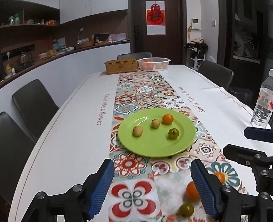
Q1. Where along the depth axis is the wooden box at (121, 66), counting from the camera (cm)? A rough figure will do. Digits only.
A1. 104

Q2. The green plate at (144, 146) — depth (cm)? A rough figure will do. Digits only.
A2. 34

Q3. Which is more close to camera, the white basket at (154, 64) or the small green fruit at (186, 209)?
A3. small green fruit

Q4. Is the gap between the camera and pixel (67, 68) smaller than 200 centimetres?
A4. yep

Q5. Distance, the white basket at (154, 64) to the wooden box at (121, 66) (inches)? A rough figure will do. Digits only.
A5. 10

